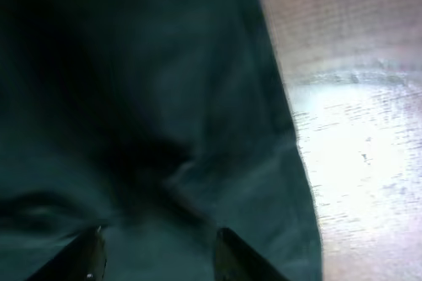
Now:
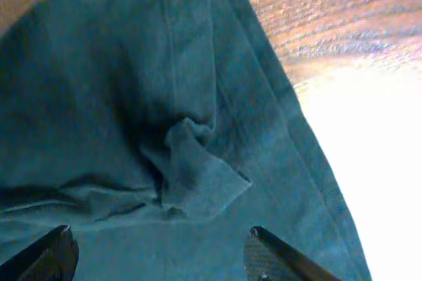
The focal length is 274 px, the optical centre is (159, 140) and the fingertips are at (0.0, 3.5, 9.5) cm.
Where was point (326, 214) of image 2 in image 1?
[297, 235]
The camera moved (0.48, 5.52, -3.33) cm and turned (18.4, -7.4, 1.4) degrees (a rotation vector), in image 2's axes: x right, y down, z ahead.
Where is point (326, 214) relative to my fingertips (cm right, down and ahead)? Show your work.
In image 1: (297, 235)
Lens distortion: small
With the camera's turn undone = (297, 235) rotated by (-18.4, 7.4, -1.4) degrees = (384, 361)
Parallax in y = 361 − 214 = 147 px
Pixels from centre = 361 − 140 = 221 px
Depth = (focal length × move down − pixels from centre × move ahead) / parallax = (274 × 5.52 − 221 × (-3.33)) / 147 = (1512.48 − (-735.93)) / 147 = 2248.41 / 147 = 15.3 cm
Right of the camera = (x − centre x) × depth / focal length = (326 − 159) × 15.3 / 274 = 9.3 cm
Down from the camera = (y − centre y) × depth / focal length = (214 − 140) × 15.3 / 274 = 4.1 cm
From the fingertips = (right, down, depth) − fingertips = (9.3, 4.1, 15.3) − (0.0, 3.5, 9.5) = (9.3, 0.6, 5.8) cm
Would the fingertips close on that exact spot? no
